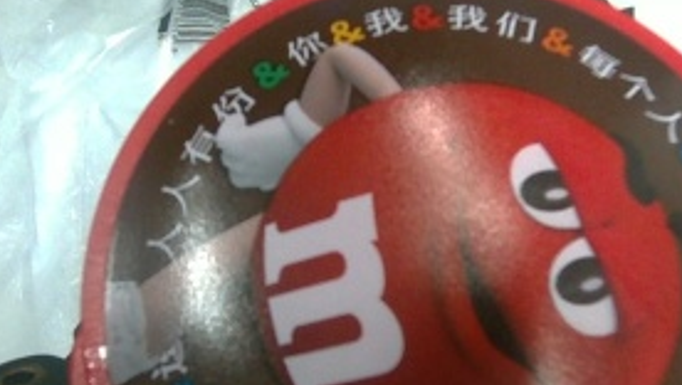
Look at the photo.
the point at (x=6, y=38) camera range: 0.154 metres
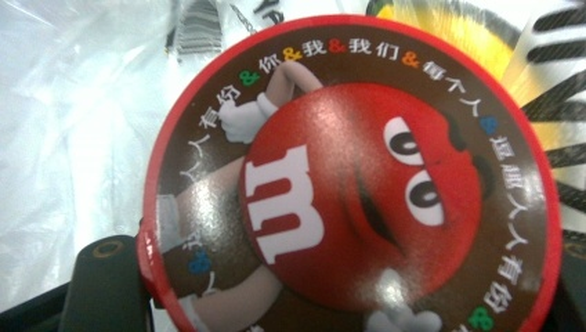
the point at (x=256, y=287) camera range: 0.040 metres
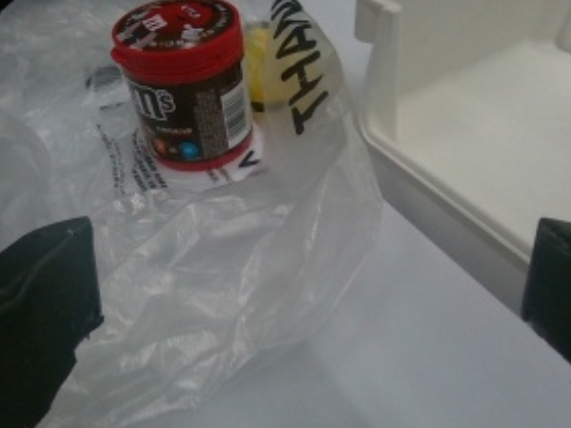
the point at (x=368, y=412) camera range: 0.163 metres
